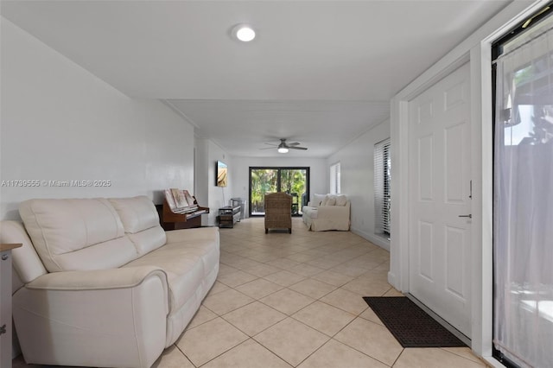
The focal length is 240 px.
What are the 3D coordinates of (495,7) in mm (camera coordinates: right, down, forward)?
(1311, -1057, 1422)

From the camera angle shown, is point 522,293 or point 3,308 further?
point 522,293

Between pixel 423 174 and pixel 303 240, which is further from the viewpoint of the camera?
pixel 303 240

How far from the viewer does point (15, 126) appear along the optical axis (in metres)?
1.60

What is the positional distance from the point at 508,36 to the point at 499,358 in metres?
2.01

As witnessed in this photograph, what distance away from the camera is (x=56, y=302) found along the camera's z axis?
4.36 ft

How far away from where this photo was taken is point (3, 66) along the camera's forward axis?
60.4 inches

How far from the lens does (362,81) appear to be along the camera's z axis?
2.38 m

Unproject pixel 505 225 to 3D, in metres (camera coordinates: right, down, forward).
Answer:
(1.38, 0.25, 1.44)

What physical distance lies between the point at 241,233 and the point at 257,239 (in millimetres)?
854

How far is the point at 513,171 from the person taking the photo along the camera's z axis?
1390 mm

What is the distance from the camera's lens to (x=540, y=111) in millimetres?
1260

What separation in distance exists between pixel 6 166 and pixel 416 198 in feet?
10.8

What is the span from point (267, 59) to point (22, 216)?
2.02 m

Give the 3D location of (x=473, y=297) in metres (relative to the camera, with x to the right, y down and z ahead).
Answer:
(1.34, 0.77, 1.61)

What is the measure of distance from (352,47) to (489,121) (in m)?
1.05

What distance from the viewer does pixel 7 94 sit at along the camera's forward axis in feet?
5.10

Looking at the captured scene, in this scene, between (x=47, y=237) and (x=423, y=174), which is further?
(x=423, y=174)

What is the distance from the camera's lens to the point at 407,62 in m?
2.04

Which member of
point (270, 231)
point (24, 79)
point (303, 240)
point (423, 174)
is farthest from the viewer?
point (270, 231)

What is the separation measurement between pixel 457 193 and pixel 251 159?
795 cm

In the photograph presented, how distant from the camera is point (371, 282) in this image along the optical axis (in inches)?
111

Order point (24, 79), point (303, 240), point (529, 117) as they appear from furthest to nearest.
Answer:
1. point (303, 240)
2. point (24, 79)
3. point (529, 117)
